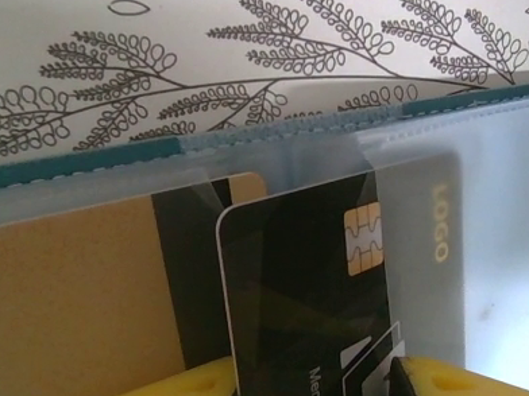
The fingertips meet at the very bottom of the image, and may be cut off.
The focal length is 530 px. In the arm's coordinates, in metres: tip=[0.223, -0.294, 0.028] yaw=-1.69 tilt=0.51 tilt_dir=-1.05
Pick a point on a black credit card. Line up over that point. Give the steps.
Black credit card: pixel (285, 280)
Going straight down, the gripper lands at: (326, 380)
Gap right in the picture ~ -0.011 m
Gap up in the picture ~ 0.024 m
Picture right, in the arm's axes = (cos(yaw), sin(yaw)) = (cos(-1.69), sin(-1.69)) = (-0.119, -0.993)
Picture up, in the arm's axes = (-sin(yaw), cos(yaw)) = (0.993, -0.119)
Move = gap right * picture right + gap up * picture up = -0.011 * (-0.119, -0.993) + 0.024 * (0.993, -0.119) = (0.025, 0.008) m
Target = tip + move = (0.223, -0.294) + (0.025, 0.008) = (0.248, -0.286) m
Length of the move = sqrt(0.025**2 + 0.008**2) = 0.026 m
Lined up to begin with (within 0.02 m)? 0.026 >= 0.02, so no
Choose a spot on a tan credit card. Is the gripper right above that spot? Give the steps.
Tan credit card: pixel (30, 309)
Going straight down, the gripper lands at: (326, 380)
Gap right in the picture ~ -0.046 m
Gap up in the picture ~ 0.021 m
Picture right, in the arm's axes = (cos(yaw), sin(yaw)) = (cos(-1.69), sin(-1.69)) = (-0.119, -0.993)
Picture up, in the arm's axes = (-sin(yaw), cos(yaw)) = (0.993, -0.119)
Move = gap right * picture right + gap up * picture up = -0.046 * (-0.119, -0.993) + 0.021 * (0.993, -0.119) = (0.026, 0.043) m
Target = tip + move = (0.223, -0.294) + (0.026, 0.043) = (0.249, -0.251) m
Length of the move = sqrt(0.026**2 + 0.043**2) = 0.050 m
Lined up (within 0.02 m)? 0.050 >= 0.02, so no
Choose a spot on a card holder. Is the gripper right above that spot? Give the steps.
Card holder: pixel (513, 229)
Going straight down, the gripper lands at: (326, 380)
Gap right in the picture ~ 0.053 m
Gap up in the picture ~ 0.019 m
Picture right, in the arm's axes = (cos(yaw), sin(yaw)) = (cos(-1.69), sin(-1.69)) = (-0.119, -0.993)
Picture up, in the arm's axes = (-sin(yaw), cos(yaw)) = (0.993, -0.119)
Move = gap right * picture right + gap up * picture up = 0.053 * (-0.119, -0.993) + 0.019 * (0.993, -0.119) = (0.013, -0.055) m
Target = tip + move = (0.223, -0.294) + (0.013, -0.055) = (0.236, -0.349) m
Length of the move = sqrt(0.013**2 + (-0.055)**2) = 0.057 m
Lined up (within 0.02 m)? 0.057 >= 0.02, so no
